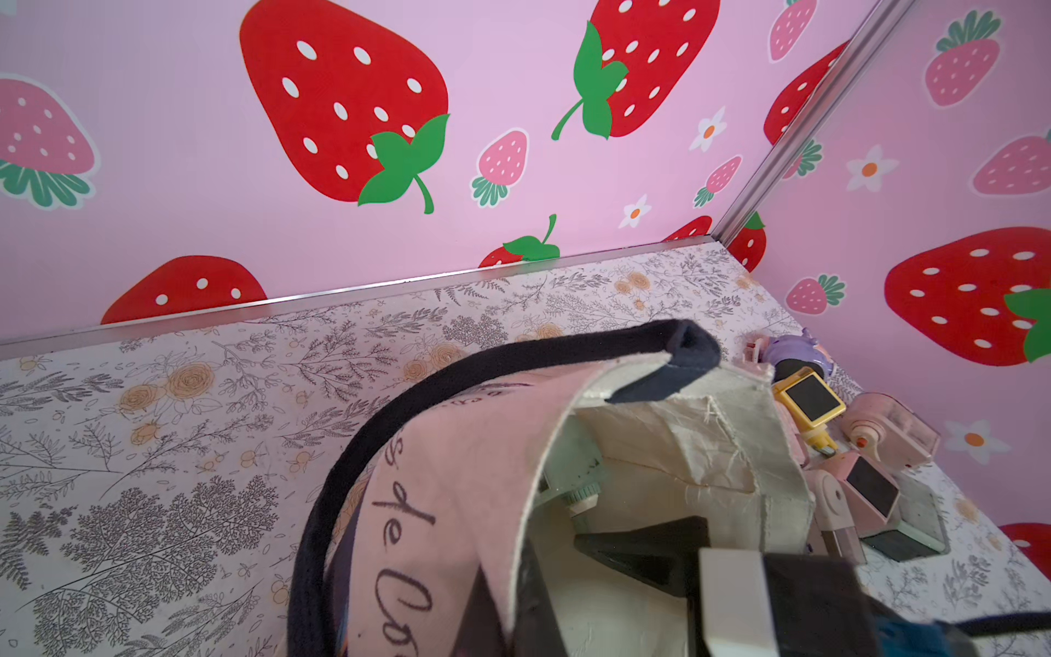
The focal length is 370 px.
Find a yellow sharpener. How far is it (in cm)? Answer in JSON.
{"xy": [804, 393], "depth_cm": 43.1}
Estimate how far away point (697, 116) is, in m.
0.510
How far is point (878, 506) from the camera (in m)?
0.356
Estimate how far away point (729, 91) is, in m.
0.500
